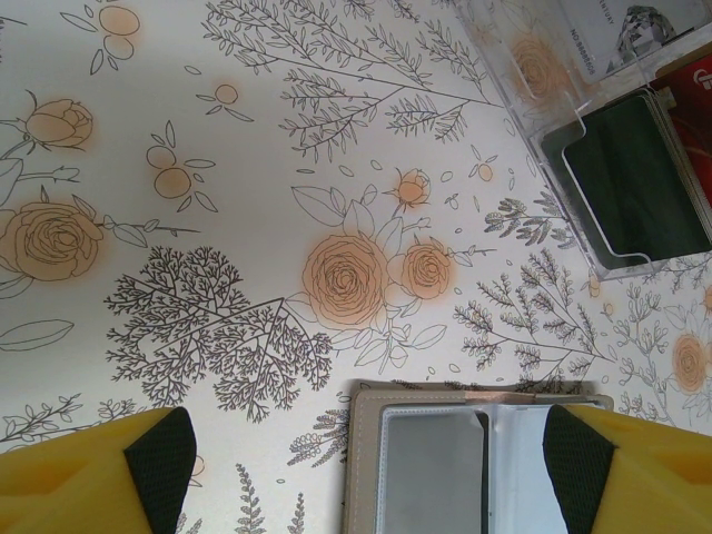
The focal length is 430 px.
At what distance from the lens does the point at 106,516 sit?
6.4 centimetres

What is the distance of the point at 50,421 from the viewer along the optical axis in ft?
0.45

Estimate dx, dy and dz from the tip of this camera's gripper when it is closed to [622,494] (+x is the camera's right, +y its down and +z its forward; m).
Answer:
(0.039, 0.001, -0.028)

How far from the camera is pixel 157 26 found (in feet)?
0.53

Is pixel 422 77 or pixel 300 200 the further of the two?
pixel 422 77

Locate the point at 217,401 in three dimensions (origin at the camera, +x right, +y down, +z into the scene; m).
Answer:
(-0.052, 0.049, 0.159)

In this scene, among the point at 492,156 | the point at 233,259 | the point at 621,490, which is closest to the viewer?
the point at 621,490

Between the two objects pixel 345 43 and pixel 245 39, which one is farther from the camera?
pixel 345 43

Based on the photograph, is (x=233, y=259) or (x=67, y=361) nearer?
(x=67, y=361)

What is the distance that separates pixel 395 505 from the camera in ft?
0.59

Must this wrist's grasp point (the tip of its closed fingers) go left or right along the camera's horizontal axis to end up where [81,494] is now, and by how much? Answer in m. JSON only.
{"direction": "left", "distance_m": 0.040}

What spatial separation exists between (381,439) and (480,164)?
144 mm

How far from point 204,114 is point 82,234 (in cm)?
6.2

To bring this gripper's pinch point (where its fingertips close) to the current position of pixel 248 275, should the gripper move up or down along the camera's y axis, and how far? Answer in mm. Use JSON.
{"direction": "up", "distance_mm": 31}

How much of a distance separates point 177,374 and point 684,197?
9.53 inches

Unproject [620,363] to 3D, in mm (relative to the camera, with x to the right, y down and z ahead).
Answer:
(158, 58, 261)

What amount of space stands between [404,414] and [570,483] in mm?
107

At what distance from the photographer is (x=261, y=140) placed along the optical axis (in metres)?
0.17

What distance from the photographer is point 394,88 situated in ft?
0.68

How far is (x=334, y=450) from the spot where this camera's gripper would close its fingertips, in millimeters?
93

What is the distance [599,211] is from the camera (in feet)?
0.78

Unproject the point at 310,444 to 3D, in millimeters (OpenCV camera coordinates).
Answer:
(-20, 71, 173)

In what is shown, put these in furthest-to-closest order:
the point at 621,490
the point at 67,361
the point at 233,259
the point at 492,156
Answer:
the point at 492,156 > the point at 233,259 > the point at 67,361 > the point at 621,490

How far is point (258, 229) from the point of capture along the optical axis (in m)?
0.17

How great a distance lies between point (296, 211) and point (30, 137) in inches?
3.65

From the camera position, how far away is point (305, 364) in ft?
0.57

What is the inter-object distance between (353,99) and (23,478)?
0.18 m
